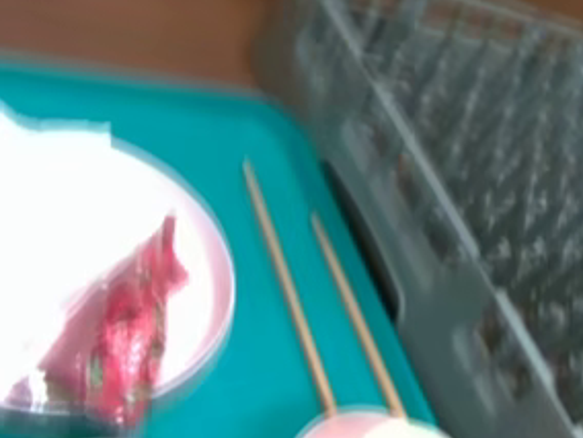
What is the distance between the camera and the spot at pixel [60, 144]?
44.0 cm
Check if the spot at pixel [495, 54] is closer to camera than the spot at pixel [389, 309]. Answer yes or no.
no
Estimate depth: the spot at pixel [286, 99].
58.8 cm
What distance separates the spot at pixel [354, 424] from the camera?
36.1 cm
